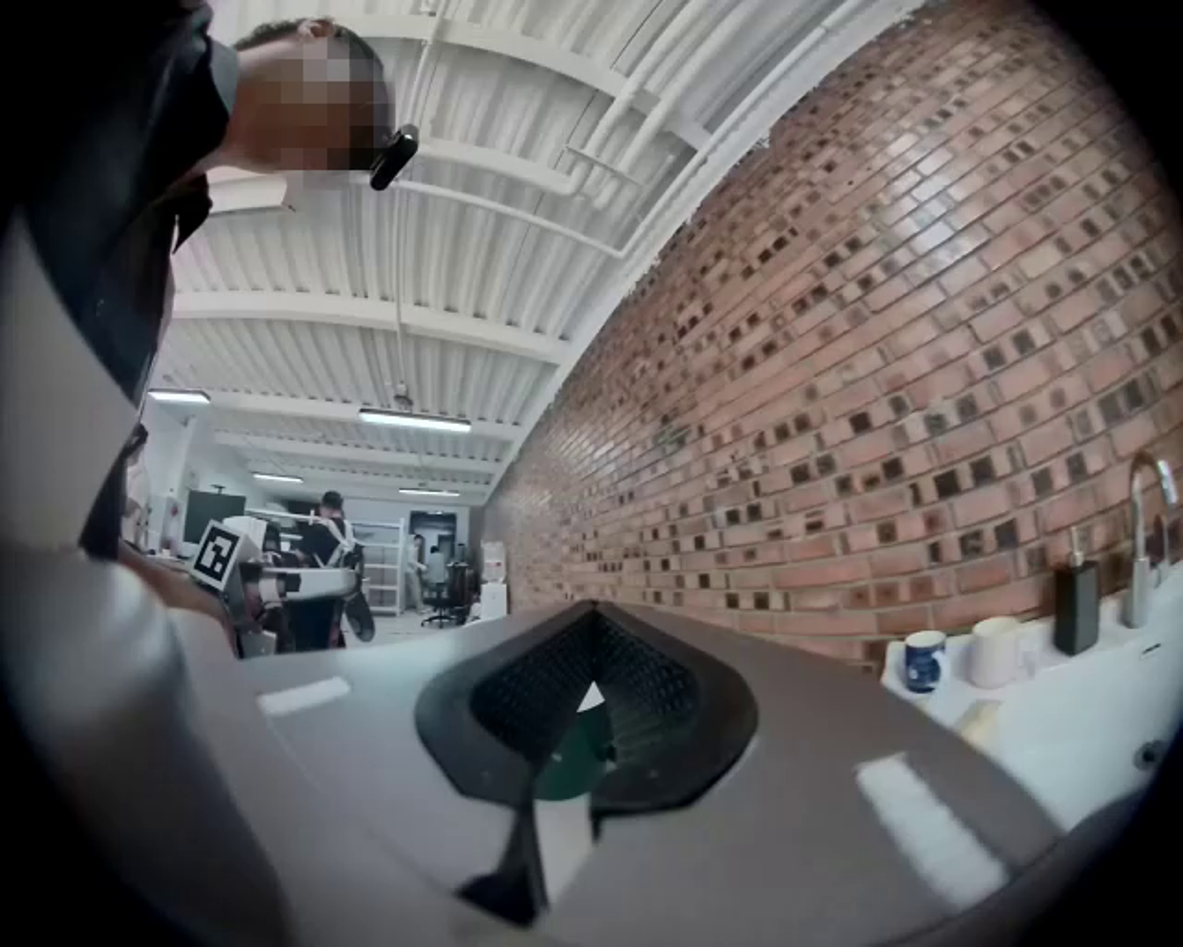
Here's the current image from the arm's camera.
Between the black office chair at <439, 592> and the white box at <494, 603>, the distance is 1.138 meters.
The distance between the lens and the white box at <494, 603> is 3.185 meters.
